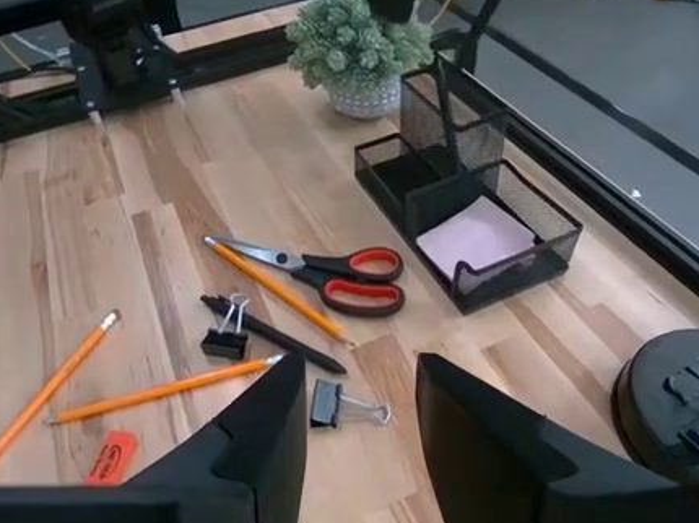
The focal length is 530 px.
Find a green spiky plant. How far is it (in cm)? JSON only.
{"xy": [355, 47], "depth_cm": 52.8}
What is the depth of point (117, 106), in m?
0.67
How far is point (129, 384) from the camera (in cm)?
40.4
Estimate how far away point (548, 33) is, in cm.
246.0
